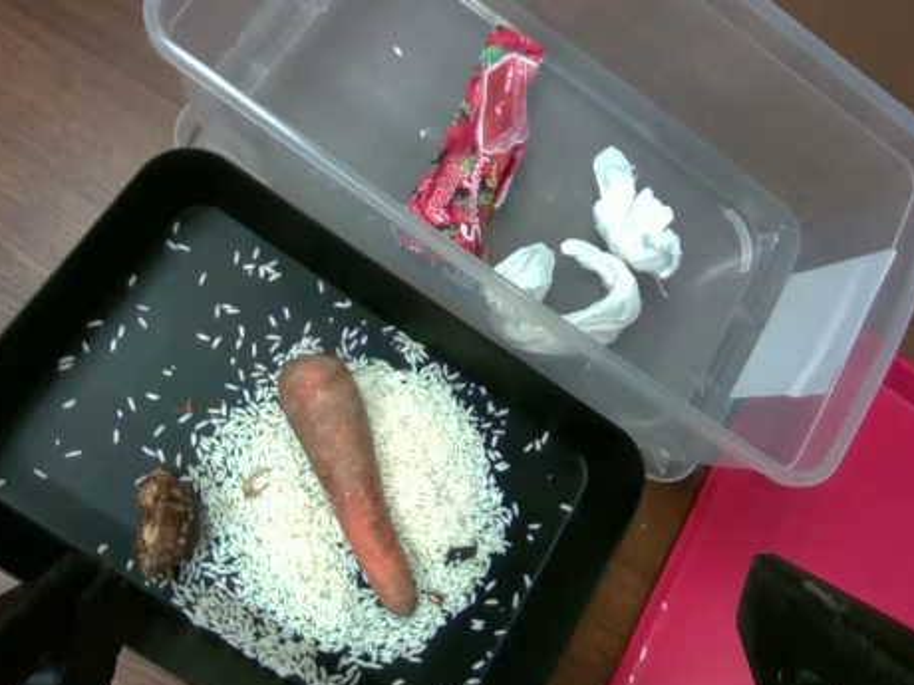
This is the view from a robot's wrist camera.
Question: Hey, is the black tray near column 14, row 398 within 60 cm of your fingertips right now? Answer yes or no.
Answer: yes

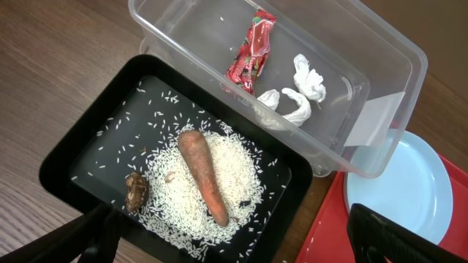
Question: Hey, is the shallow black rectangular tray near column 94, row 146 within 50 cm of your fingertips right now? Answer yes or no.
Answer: yes

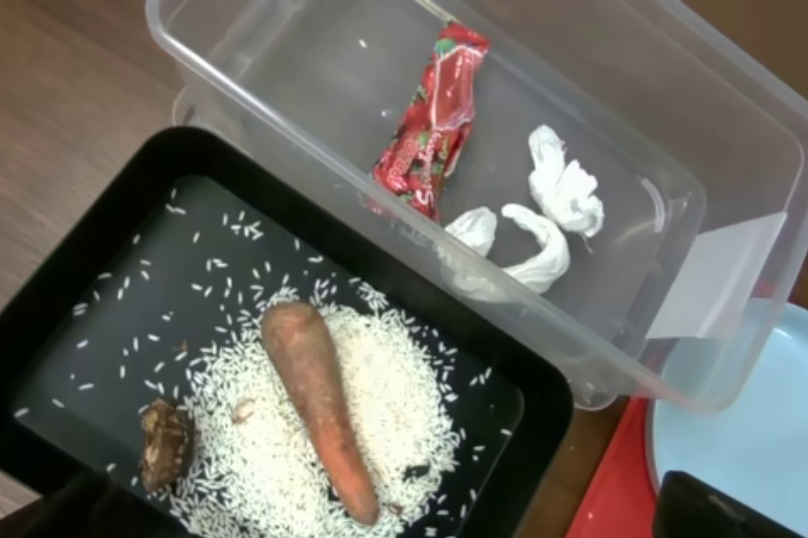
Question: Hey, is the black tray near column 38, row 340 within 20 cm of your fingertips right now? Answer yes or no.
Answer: no

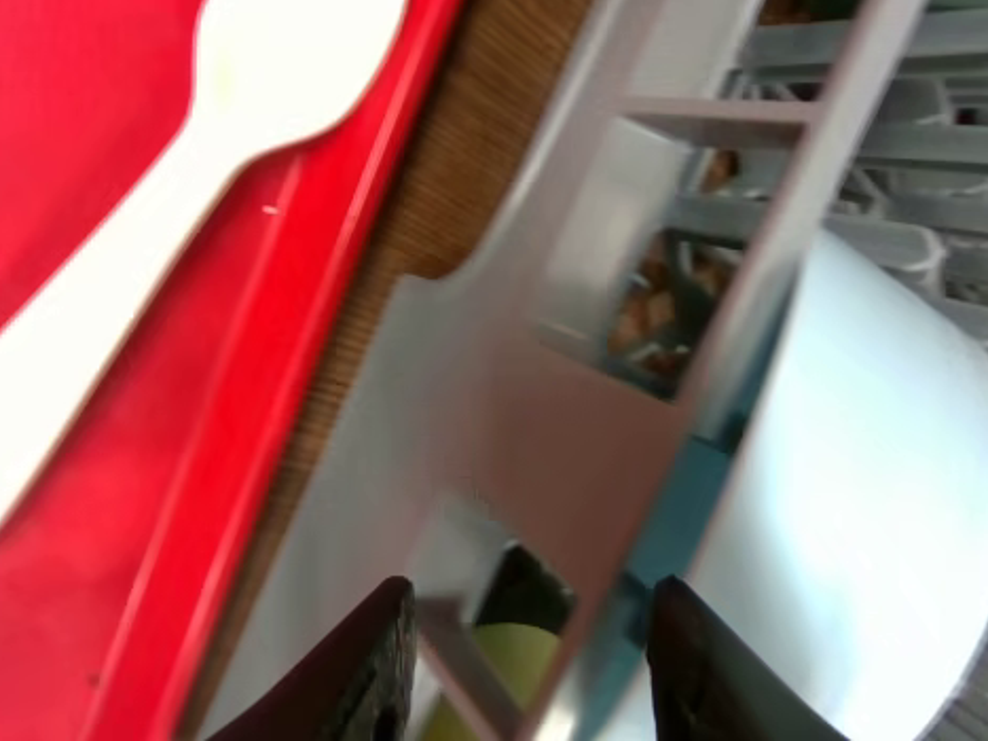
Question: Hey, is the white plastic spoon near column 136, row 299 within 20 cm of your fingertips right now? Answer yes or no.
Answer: yes

